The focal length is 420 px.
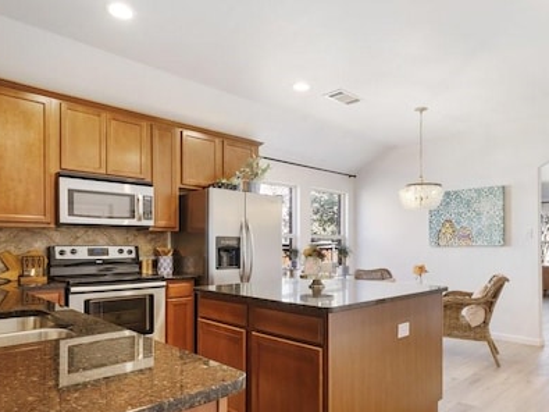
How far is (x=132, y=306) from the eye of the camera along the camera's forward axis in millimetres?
3588

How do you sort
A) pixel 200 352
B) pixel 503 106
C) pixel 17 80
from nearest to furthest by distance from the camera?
pixel 200 352, pixel 17 80, pixel 503 106

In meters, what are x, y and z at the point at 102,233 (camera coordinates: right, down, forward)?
(-1.62, 0.27, 4.14)

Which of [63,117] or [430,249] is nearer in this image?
[63,117]

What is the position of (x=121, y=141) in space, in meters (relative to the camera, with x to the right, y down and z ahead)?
(-1.38, -0.57, 4.05)

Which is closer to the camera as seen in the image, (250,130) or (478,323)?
(478,323)

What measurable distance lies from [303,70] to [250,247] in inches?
68.7

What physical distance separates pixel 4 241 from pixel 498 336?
5311 mm

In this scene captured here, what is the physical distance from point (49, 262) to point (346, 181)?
14.4 feet

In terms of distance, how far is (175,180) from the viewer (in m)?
4.34

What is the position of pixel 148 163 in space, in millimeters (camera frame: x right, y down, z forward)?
(-1187, -390, 4184)

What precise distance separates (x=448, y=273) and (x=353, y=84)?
3.07 meters

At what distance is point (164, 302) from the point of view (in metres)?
3.78

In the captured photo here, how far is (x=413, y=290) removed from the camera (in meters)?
2.65

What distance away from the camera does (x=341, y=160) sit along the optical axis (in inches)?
249

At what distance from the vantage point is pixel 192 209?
425cm

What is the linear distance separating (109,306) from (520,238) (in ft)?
15.0

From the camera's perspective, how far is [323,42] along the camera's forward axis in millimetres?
3163

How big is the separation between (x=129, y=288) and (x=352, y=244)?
4.03m

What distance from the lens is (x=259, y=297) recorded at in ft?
7.88

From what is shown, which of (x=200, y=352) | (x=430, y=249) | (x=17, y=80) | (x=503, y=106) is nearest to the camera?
(x=200, y=352)

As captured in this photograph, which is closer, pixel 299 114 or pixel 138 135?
pixel 138 135

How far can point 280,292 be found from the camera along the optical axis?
8.46 feet
